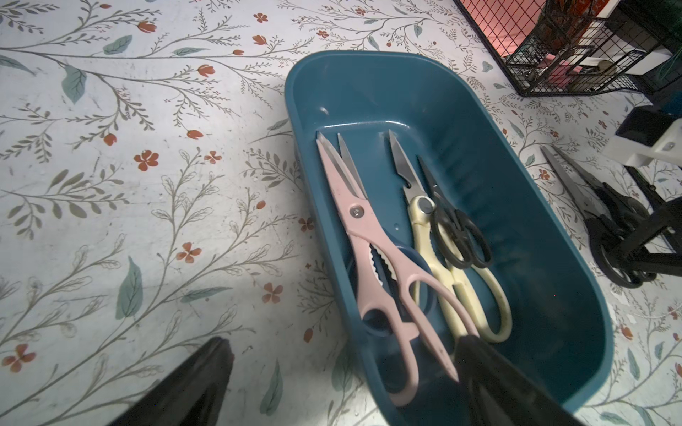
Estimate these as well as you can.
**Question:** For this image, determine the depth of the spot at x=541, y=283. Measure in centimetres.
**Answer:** 17.7

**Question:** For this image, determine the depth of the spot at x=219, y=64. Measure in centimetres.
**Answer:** 23.9

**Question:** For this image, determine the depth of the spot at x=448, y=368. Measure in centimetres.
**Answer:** 14.0

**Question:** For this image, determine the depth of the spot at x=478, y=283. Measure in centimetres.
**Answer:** 20.5

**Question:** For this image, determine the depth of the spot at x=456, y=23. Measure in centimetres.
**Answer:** 40.3

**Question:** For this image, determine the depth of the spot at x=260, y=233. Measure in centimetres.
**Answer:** 18.1

